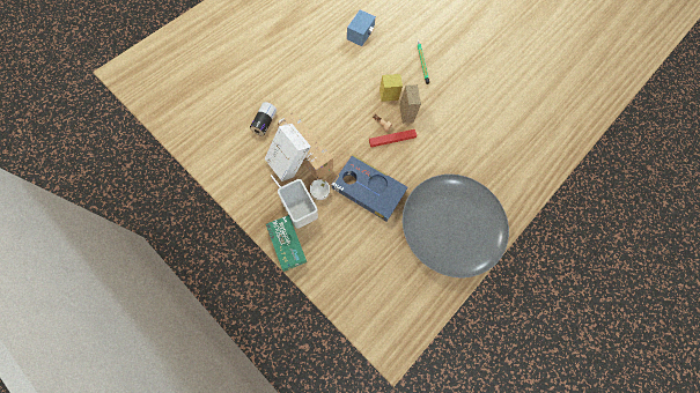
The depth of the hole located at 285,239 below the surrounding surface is 0.6 cm.
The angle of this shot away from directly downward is 20 deg.
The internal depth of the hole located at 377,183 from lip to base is 0.6 cm.
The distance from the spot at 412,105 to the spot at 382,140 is 9.0 cm.
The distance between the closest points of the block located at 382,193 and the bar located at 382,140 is 4.4 cm.
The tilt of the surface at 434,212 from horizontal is 0 deg.
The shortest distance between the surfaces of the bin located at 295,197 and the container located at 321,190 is 0.7 cm.
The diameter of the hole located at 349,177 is 2.8 cm.
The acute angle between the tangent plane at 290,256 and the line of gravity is 90 deg.
